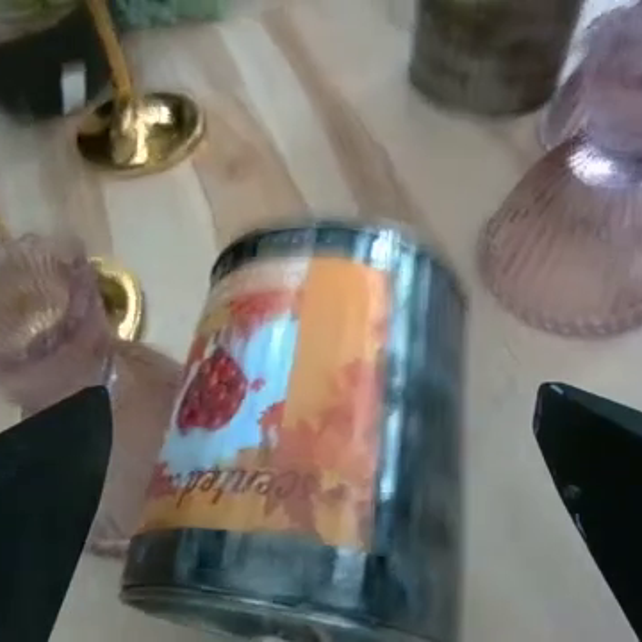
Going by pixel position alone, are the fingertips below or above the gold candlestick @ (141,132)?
The fingertips appear below the gold candlestick @ (141,132) in the image.
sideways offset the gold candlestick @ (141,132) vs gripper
8.0 cm to the left, more or less.
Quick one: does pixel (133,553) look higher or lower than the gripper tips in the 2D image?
Pixel (133,553) is lower in the 2D image.
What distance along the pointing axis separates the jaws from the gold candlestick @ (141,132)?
19.7 cm.
